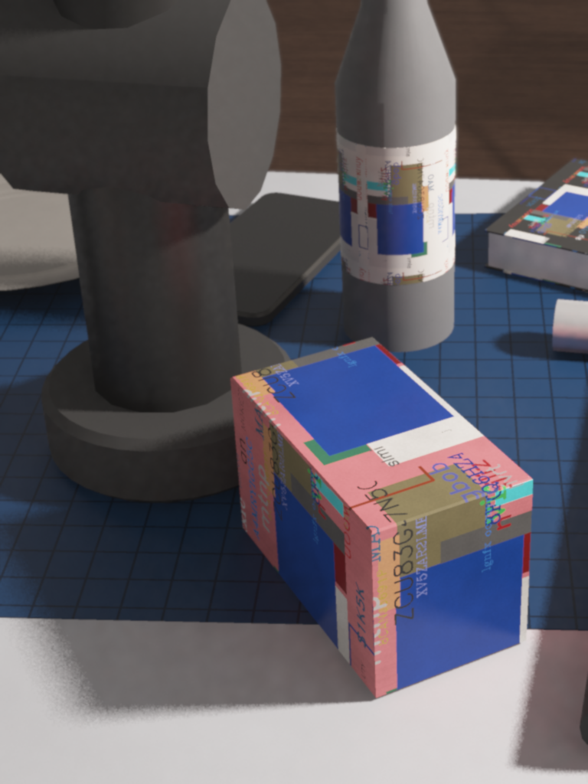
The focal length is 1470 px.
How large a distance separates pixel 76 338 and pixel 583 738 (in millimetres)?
393

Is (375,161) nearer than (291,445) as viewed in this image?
No

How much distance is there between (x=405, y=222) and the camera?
738 millimetres

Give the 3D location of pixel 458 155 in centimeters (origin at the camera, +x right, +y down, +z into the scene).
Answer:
(34.6, -49.6, 308.4)

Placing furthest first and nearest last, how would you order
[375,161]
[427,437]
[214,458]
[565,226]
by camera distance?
[565,226] → [375,161] → [214,458] → [427,437]

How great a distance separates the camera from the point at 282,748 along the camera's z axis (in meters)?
0.537

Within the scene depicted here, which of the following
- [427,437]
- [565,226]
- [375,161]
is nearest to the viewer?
[427,437]

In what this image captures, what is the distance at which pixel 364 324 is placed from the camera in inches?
30.58

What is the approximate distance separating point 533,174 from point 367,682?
2524mm

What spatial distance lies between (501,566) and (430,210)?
0.244m

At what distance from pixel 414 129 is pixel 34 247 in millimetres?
289

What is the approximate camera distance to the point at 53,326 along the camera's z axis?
0.821 m

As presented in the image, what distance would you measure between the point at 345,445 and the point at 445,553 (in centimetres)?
5.9

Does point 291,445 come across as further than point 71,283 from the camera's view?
No

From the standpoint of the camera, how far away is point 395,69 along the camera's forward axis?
70.2 centimetres

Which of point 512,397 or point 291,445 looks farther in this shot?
point 512,397

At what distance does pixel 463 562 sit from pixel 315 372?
0.367 feet

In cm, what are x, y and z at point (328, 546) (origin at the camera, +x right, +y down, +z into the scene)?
(1.3, 5.8, 55.7)

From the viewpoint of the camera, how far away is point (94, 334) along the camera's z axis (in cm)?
66.7

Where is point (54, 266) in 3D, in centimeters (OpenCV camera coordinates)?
(-14.3, -7.5, 87.6)

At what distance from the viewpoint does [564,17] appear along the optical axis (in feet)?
12.577

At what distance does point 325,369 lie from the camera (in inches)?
24.07

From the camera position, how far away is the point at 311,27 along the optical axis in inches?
152.52
